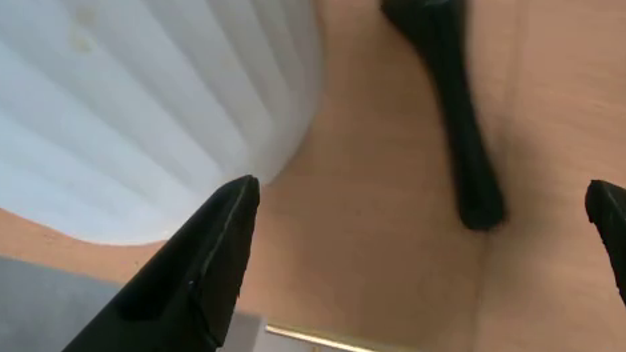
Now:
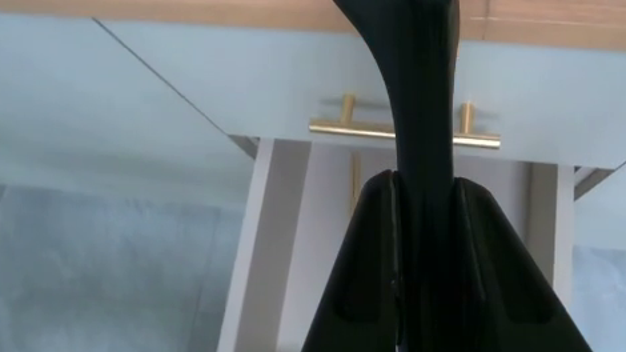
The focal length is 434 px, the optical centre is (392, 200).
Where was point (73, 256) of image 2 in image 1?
[13, 314]
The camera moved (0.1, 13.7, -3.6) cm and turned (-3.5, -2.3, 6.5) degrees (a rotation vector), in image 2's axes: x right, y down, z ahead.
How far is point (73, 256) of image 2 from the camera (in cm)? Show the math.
Match in image 1: (13, 314)
Lens distortion: small
Without the rotation = (13, 314) rotated by (3.5, 2.3, -6.5) degrees = (61, 322)
Shift in y = 322 − 256 = 66 px
Pixels from centre = 322 − 200 = 122 px
Depth = (focal length × move down − pixels from centre × move ahead) / shift = (434 × 13.7 − 122 × (-3.6)) / 66 = (5945.8 − (-439.2)) / 66 = 6385 / 66 = 96.7 cm
